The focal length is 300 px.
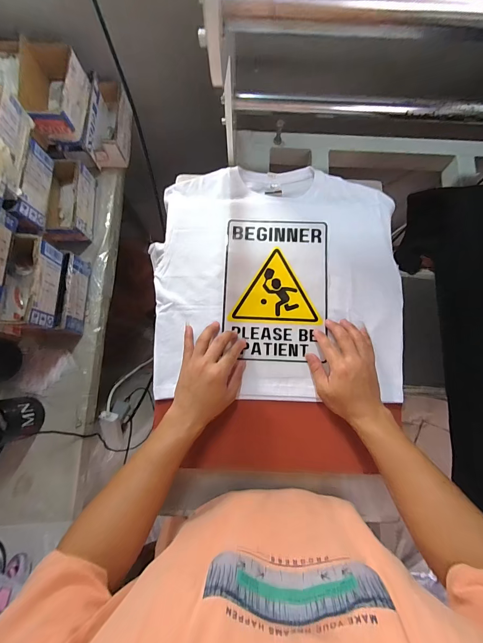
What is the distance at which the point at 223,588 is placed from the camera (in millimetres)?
225

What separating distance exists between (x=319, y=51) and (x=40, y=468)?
1047mm

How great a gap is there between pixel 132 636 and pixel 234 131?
83.3cm

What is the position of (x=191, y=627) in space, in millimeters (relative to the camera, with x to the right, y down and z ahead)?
(-34, 206, 199)

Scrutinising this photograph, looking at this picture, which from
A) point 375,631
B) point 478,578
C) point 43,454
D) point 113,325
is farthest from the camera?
point 113,325

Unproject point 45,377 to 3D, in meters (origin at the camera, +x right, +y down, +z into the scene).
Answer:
(-0.405, 0.116, 0.612)

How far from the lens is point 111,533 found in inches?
13.41

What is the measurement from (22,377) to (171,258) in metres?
0.413

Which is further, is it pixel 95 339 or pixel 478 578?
pixel 95 339

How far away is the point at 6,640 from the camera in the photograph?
229 mm

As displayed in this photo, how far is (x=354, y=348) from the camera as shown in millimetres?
452

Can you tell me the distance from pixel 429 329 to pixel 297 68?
640 millimetres

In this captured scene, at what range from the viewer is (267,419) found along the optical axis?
1.566 feet

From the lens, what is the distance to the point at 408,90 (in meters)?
0.672

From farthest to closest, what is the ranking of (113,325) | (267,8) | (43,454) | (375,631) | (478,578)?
1. (113,325)
2. (43,454)
3. (478,578)
4. (267,8)
5. (375,631)

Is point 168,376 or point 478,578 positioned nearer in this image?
point 478,578

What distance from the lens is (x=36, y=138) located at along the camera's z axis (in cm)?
58.7

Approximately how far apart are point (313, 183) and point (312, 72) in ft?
1.058

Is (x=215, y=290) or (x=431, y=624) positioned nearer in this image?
(x=431, y=624)

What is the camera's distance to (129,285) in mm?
1293

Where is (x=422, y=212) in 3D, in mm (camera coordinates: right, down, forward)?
(375, -226, 612)

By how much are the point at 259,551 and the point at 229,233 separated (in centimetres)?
45.1

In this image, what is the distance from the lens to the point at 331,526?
1.089ft
